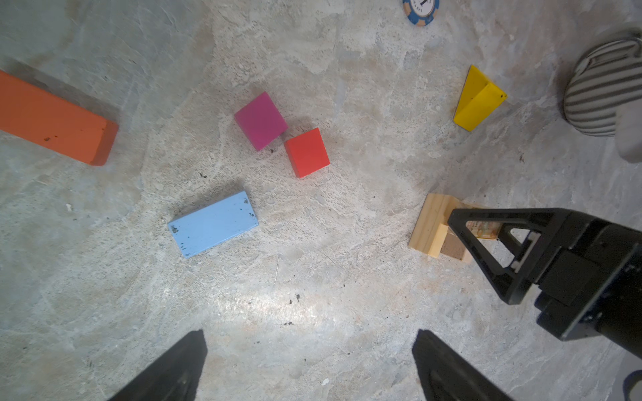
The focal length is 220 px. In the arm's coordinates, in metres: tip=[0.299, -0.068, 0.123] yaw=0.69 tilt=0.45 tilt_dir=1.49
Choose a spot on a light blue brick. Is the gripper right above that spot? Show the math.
Light blue brick: pixel (213, 224)
Where the gripper would land: (266, 254)
Error right in the image ≈ -0.041 m
Error up in the image ≈ 0.032 m
Image right, in the arm's axes = (cos(yaw), sin(yaw)) = (cos(0.69), sin(0.69)) = (0.771, 0.637)
Image up, in the arm's axes = (-sin(yaw), cos(yaw)) = (-0.637, 0.771)
Move = error right × image right + error up × image up = -0.041 × (0.771, 0.637) + 0.032 × (-0.637, 0.771) = (-0.052, -0.001) m
Target = tip + move = (0.299, -0.068) + (-0.052, -0.001) = (0.247, -0.069) m
Distance to move = √((-0.052)² + (-0.001)²) = 0.052 m
Lined up (within 0.02 m)? 0.052 ≥ 0.02, so no
